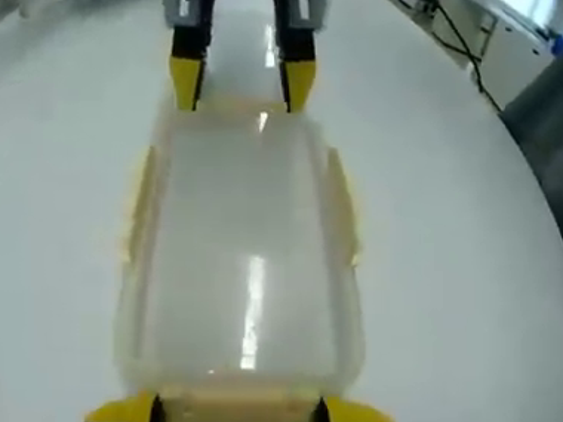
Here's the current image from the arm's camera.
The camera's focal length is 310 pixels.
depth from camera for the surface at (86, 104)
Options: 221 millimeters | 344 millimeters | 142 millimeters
221 millimeters
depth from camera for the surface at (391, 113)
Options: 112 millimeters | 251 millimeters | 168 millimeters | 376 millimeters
251 millimeters
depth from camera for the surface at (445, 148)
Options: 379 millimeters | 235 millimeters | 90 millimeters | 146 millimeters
235 millimeters
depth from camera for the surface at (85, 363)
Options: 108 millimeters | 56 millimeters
108 millimeters
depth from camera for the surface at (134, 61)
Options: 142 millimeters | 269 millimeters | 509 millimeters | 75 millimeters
269 millimeters
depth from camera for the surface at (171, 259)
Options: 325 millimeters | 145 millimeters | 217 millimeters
145 millimeters
